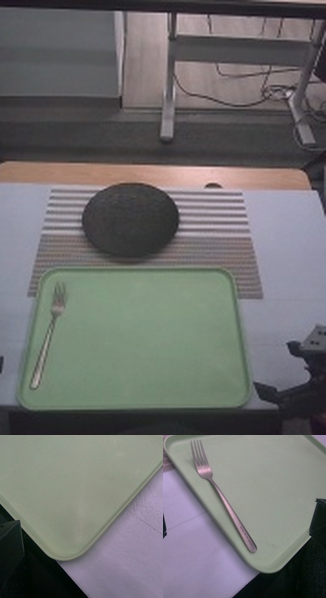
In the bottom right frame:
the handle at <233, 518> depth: 21.0 cm
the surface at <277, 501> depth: 26.1 cm
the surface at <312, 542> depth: 28.9 cm
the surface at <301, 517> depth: 26.3 cm
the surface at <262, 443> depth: 33.4 cm
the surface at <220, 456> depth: 26.5 cm
